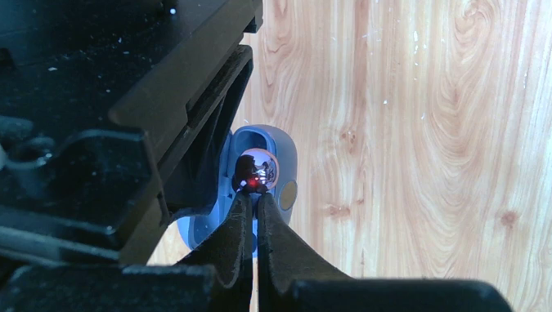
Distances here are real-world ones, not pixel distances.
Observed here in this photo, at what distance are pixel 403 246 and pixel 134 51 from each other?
40.2 centimetres

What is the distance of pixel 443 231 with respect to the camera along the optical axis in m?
0.38

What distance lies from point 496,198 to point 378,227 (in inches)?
4.77

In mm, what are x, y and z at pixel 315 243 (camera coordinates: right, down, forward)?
(49, 111, 455)

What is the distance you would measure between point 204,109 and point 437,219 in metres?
0.36

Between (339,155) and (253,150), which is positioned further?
(339,155)

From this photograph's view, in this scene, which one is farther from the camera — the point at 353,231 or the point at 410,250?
the point at 353,231

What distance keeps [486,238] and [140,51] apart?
0.40m

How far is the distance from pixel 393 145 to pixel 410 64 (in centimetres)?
8.5

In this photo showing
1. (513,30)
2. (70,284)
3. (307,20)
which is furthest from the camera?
(307,20)

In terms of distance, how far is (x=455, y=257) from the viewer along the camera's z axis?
0.38 meters

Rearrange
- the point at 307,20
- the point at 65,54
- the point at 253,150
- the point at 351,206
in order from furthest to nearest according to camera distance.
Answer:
the point at 351,206
the point at 307,20
the point at 253,150
the point at 65,54

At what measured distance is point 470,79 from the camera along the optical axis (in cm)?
34.0

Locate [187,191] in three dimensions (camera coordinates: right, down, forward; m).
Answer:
(-0.030, 0.012, 0.119)

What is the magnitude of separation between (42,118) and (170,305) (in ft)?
0.10

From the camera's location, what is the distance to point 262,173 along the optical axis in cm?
13.7

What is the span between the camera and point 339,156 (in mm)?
415

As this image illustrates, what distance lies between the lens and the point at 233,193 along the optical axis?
16.3 centimetres

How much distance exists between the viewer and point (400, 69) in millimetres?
365

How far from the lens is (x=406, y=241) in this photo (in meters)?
0.40

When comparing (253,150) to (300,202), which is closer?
(253,150)

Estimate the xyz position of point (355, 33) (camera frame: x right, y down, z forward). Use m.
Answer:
(0.084, -0.130, 0.376)

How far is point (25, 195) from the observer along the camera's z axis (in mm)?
42
